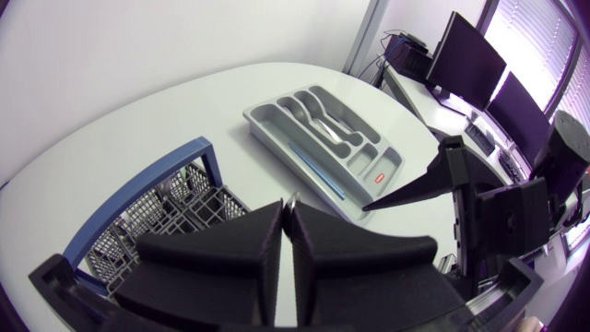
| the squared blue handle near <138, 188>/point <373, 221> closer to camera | squared blue handle near <138, 188> |
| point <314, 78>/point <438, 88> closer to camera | point <314, 78> |
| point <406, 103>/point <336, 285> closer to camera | point <336, 285> |
